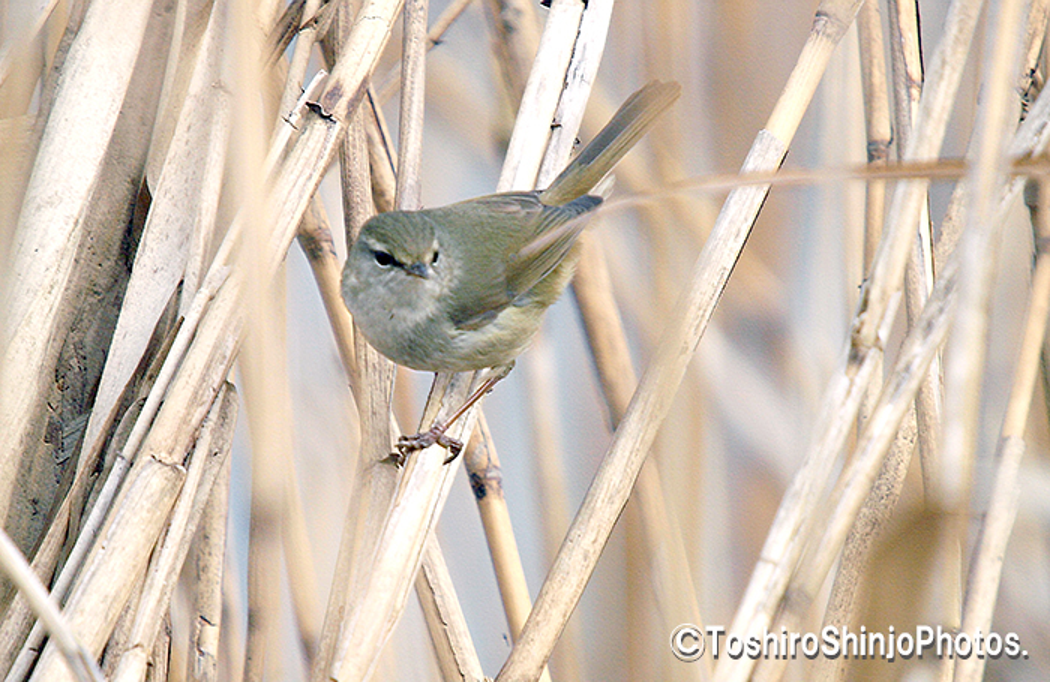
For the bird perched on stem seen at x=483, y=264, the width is 5.1 cm.
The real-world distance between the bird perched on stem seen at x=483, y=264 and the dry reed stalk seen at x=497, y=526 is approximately 8.7 cm.
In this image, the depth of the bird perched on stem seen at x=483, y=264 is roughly 39.2 cm.
